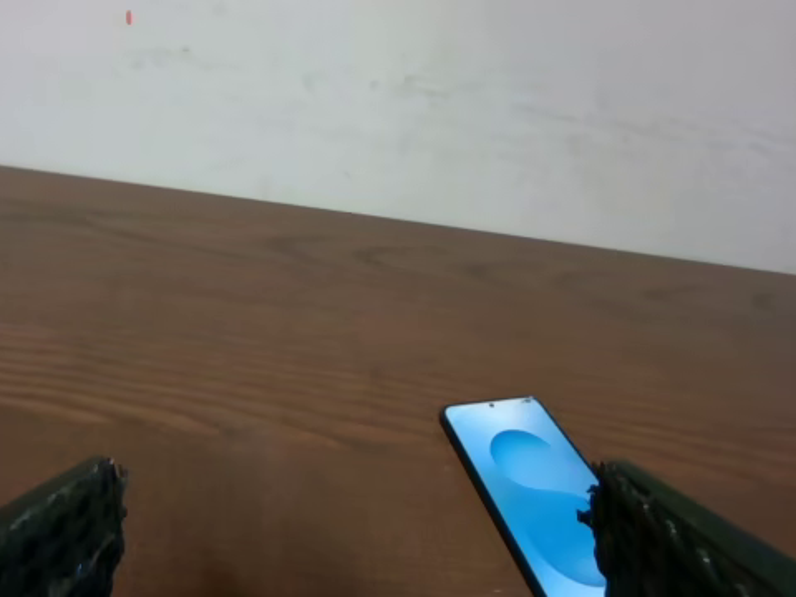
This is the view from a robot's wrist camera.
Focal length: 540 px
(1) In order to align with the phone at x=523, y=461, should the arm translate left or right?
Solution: right
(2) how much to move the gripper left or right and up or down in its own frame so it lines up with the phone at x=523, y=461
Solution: right: 3.9 inches, down: 6.1 inches
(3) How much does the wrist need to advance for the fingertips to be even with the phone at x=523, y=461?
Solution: 6.9 inches
